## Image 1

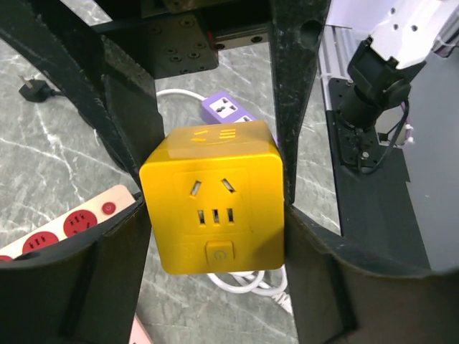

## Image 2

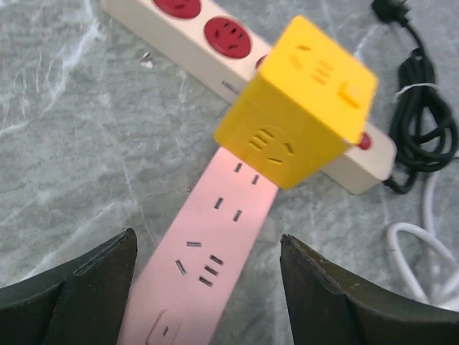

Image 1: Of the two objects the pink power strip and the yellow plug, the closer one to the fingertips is the yellow plug.
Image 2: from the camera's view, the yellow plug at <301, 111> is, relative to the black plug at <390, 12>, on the left.
